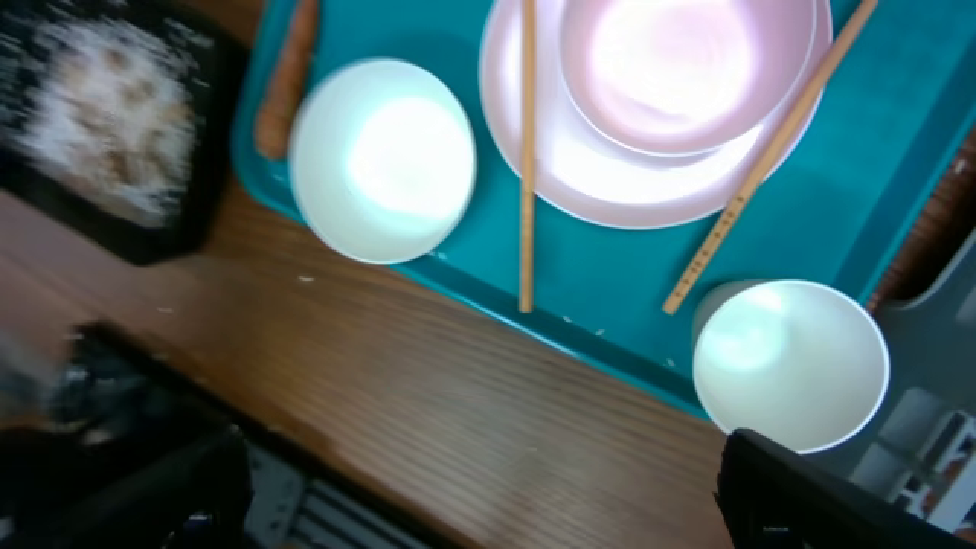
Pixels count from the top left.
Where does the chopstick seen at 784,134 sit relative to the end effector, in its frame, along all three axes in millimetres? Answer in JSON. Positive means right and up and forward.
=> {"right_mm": 152, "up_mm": 31, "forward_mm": 186}
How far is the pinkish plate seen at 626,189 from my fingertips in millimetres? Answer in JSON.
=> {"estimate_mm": 235}
